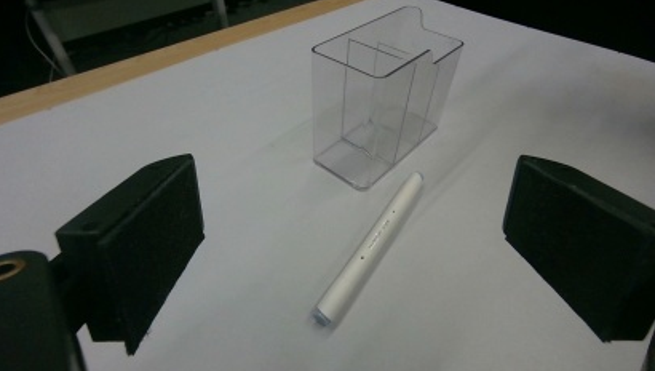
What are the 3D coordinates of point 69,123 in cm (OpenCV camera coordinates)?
(-25.5, -6.1, 33.9)

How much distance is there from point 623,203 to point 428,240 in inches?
7.46

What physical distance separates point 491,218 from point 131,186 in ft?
0.848

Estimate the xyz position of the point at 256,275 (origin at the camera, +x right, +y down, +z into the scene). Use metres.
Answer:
(-0.047, 0.060, 0.230)

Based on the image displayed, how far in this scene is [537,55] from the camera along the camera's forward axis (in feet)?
1.524

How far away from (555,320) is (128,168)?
0.338 meters

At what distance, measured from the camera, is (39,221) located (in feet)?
0.843

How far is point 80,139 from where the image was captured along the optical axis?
32.3 centimetres

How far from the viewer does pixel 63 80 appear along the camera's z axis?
43.5 centimetres

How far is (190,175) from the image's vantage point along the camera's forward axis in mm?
86

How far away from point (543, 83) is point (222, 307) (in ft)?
1.412

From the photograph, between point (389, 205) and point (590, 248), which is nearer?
point (590, 248)

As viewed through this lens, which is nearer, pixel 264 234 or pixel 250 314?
pixel 250 314

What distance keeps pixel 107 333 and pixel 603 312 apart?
0.096 meters

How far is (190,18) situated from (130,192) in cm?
235.8

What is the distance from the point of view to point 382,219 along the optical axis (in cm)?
25.0

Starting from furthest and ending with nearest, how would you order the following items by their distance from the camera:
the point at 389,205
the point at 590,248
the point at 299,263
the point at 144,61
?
the point at 144,61 > the point at 389,205 > the point at 299,263 > the point at 590,248

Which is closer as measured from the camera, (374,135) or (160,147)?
(374,135)

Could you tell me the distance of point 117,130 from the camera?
33.4 centimetres

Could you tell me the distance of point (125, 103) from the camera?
14.39 inches

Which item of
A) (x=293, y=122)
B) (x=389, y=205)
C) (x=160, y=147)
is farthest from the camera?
(x=293, y=122)

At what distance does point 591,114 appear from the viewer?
371mm

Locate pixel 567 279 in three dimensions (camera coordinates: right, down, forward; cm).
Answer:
(5.3, 2.1, 7.5)
